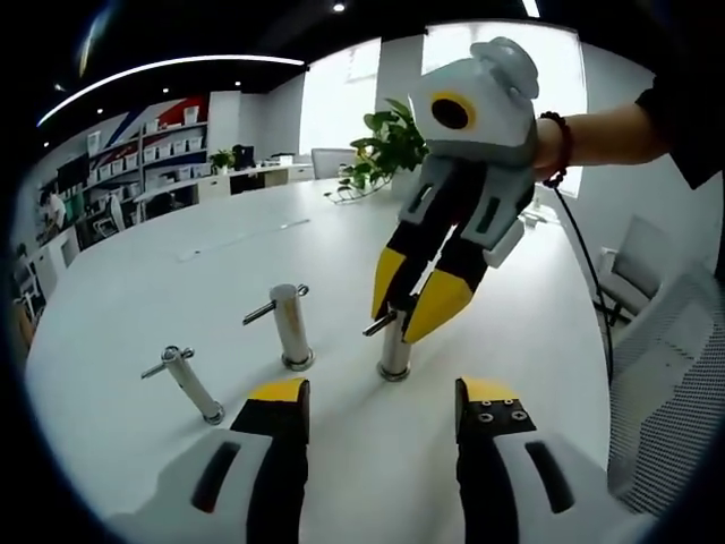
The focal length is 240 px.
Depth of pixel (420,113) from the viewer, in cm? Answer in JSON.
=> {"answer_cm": 12.1}
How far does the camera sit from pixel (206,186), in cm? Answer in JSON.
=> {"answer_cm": 205.9}
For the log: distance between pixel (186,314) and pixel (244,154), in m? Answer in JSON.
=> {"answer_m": 3.756}
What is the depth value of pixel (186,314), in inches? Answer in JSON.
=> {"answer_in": 7.9}
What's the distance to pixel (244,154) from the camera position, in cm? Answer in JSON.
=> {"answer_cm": 290.6}
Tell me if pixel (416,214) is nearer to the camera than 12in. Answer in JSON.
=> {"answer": true}
